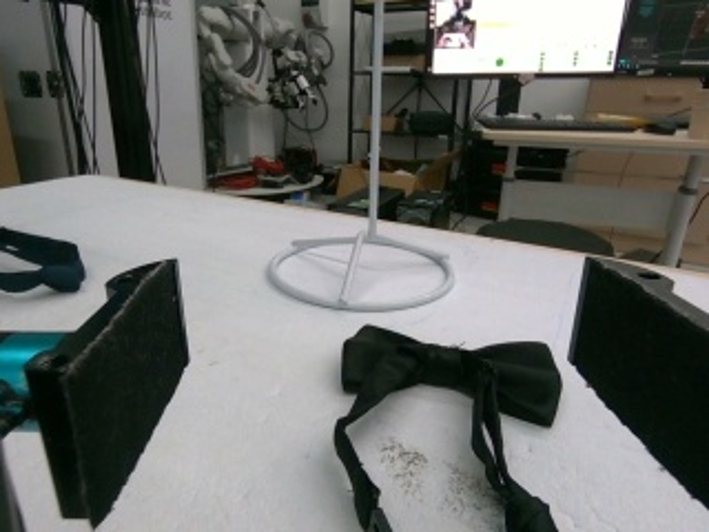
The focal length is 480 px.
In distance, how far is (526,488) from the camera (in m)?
0.177

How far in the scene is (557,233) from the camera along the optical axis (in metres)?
1.243

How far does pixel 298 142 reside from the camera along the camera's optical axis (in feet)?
12.488

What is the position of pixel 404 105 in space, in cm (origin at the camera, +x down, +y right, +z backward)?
(-113.9, 34.9, -343.3)

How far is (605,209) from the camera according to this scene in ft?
5.989

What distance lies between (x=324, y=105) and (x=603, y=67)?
231.6 cm

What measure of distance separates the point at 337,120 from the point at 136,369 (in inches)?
147.23

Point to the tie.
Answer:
[457,371]

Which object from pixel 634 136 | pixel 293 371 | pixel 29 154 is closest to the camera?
pixel 293 371

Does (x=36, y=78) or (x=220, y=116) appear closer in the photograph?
(x=36, y=78)

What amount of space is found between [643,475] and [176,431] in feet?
0.603

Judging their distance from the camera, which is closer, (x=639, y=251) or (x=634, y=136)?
(x=634, y=136)

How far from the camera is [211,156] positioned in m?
3.199

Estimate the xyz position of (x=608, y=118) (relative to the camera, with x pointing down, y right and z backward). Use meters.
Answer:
(-0.471, 0.809, -1.578)

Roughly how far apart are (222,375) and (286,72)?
3.253m

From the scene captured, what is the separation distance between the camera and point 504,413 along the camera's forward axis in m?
0.215

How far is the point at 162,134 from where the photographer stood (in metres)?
2.429

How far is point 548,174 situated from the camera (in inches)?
97.84
